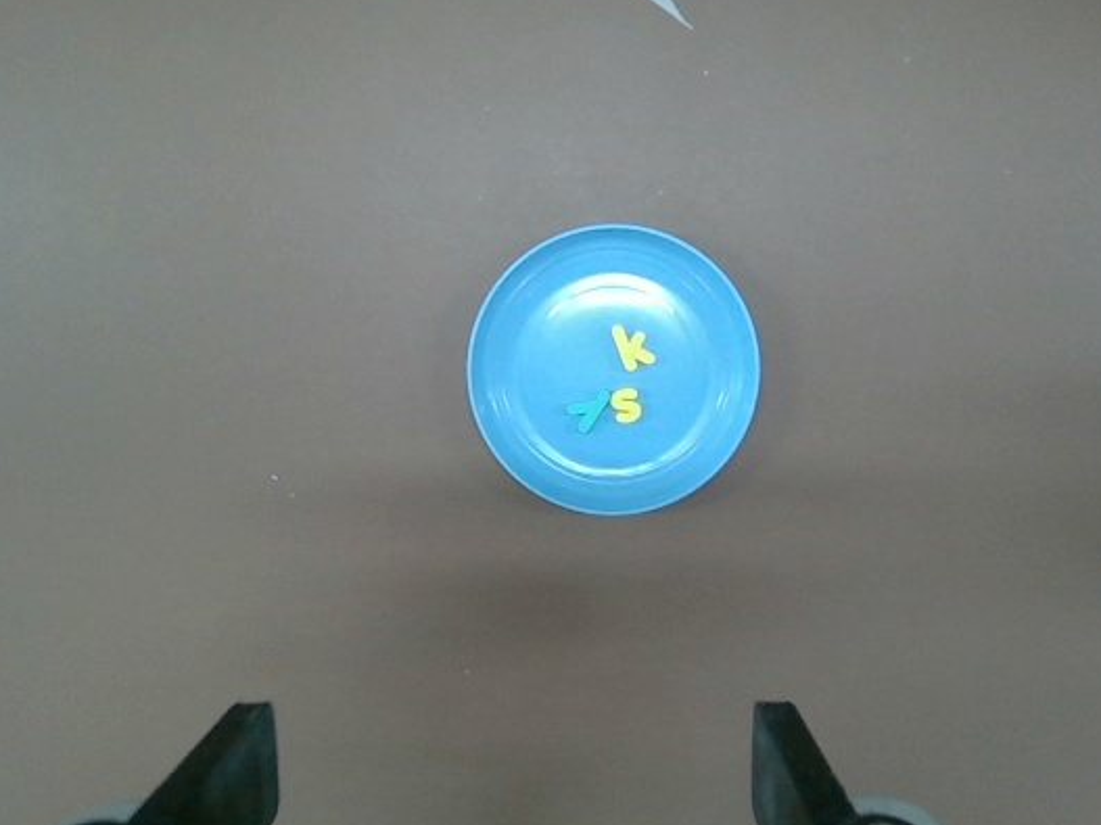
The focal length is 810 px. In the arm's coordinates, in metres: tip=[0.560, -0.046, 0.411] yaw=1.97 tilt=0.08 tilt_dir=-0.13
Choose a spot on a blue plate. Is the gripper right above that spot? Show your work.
Blue plate: pixel (529, 439)
Where the gripper would land: (577, 412)
Gap right in the picture ≈ -0.034 m
Gap up in the picture ≈ -0.018 m
Picture right, in the arm's axes = (cos(yaw), sin(yaw)) = (cos(1.97), sin(1.97)) = (-0.389, 0.921)
Picture up, in the arm's axes = (-sin(yaw), cos(yaw)) = (-0.921, -0.389)
Move = gap right * picture right + gap up * picture up = -0.034 * (-0.389, 0.921) + (-0.018) * (-0.921, -0.389) = (0.030, -0.024) m
Goal = tip + move = (0.560, -0.046) + (0.030, -0.024) = (0.590, -0.070) m
Distance to move = sqrt(0.030^2 + (-0.024)^2) = 0.038 m
Lined up (within 0.02 m)? 0.038 >= 0.02, so no
